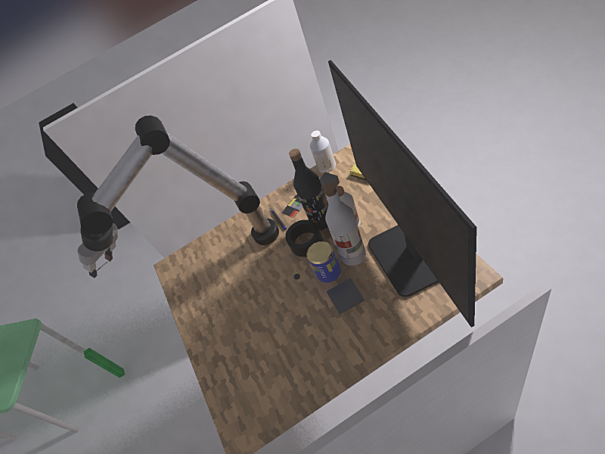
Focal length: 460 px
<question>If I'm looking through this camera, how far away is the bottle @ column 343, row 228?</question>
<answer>Its depth is about 1.17 m.</answer>
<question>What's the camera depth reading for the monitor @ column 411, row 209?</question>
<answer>The depth is 1.01 m.</answer>
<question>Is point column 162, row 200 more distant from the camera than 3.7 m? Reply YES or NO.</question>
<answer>NO</answer>
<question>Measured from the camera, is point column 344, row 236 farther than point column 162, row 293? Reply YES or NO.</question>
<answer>NO</answer>
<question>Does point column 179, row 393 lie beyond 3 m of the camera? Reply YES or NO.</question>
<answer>NO</answer>
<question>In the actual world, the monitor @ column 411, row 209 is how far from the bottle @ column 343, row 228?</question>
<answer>Close to 0.21 m.</answer>
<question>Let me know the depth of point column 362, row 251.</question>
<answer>1.29 m from the camera.</answer>
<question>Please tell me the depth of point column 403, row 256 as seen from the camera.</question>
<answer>1.27 m from the camera.</answer>
